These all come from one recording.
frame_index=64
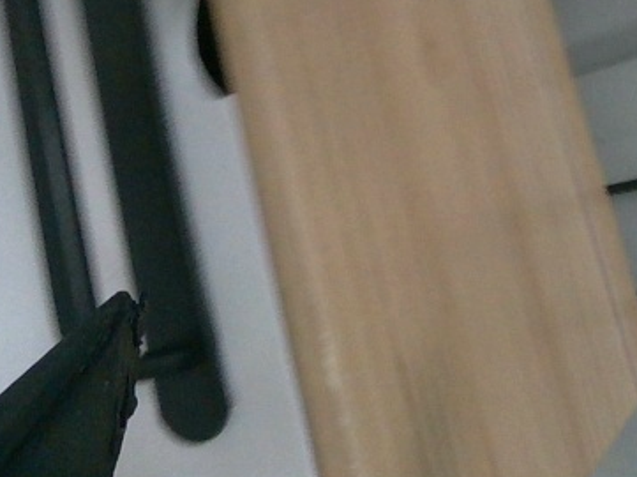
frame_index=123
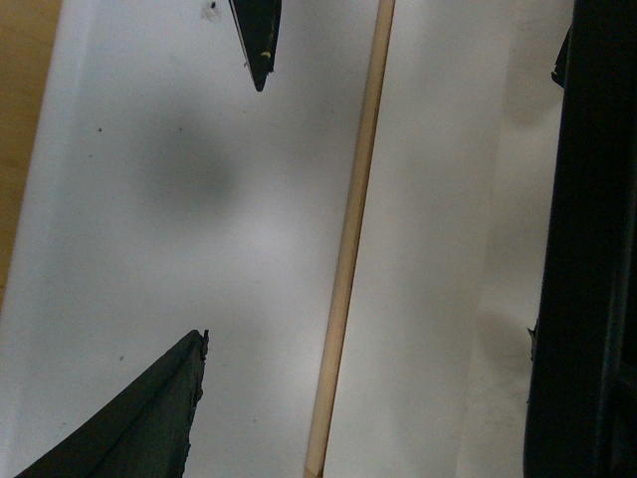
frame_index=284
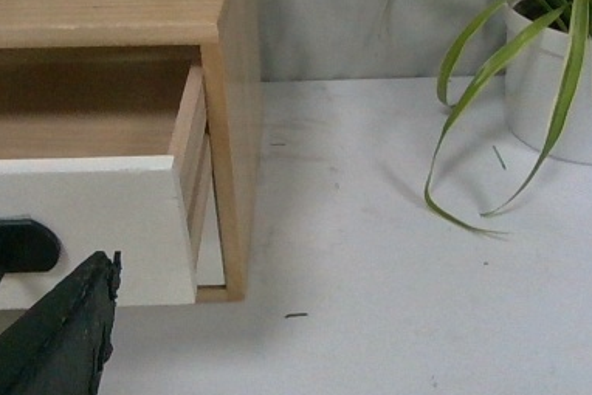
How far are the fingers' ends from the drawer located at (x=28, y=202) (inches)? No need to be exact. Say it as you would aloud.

Seven inches

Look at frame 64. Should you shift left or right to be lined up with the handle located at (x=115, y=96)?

Left

